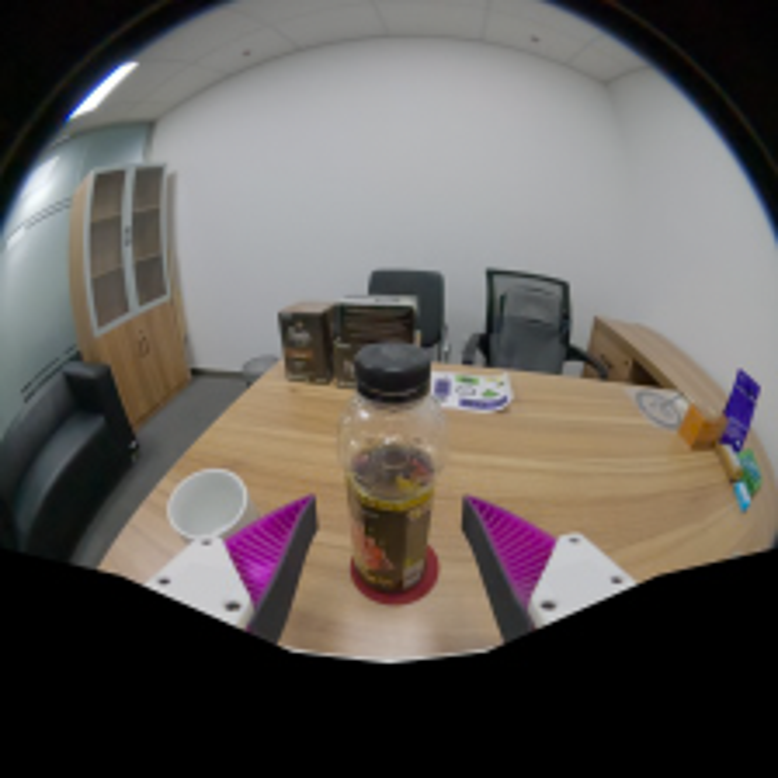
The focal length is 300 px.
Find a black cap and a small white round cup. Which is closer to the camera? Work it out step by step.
Black cap: pixel (383, 369), depth ~ 14.4 cm
Small white round cup: pixel (206, 505), depth ~ 26.3 cm
Compare the depths: 14.4 < 26.3
Closer to the camera: black cap
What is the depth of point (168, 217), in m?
1.510
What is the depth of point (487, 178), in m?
1.323
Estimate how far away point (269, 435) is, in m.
0.459
